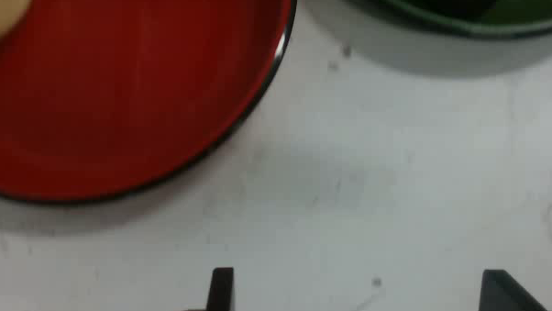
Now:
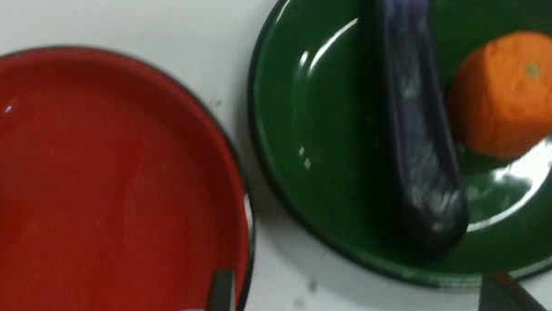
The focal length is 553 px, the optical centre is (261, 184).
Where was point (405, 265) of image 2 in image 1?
[442, 17]
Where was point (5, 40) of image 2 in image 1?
out of view
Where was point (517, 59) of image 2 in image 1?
out of view
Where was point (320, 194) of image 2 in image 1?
out of view
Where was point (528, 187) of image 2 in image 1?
out of view
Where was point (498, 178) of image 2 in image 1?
out of view
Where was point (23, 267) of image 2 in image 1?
[64, 17]
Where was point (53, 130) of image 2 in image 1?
out of view
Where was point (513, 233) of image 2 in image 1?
[543, 6]
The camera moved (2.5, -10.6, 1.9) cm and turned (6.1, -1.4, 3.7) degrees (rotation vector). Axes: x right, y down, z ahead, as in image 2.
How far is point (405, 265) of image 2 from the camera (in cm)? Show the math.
Match in image 1: (442, 17)
Lens distortion: small
Corrected for the turn = (442, 17) rotated by (-6.1, 1.4, -3.7) degrees = (443, 67)
Parallax in y = 67 − 265 = -198 px
Pixels from centre = 67 − 184 = -117 px
Depth = (focal length × move down − pixels from centre × move ahead) / parallax = (553 × (-10.6) − (-117) × 1.9) / (-198) = (-5861.8 − (-222.3)) / (-198) = -5639.5 / (-198) = 28.5 cm
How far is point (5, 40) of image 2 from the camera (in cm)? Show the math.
Match in image 1: out of view, so can't triangulate
Depth ≈ 38.4 cm
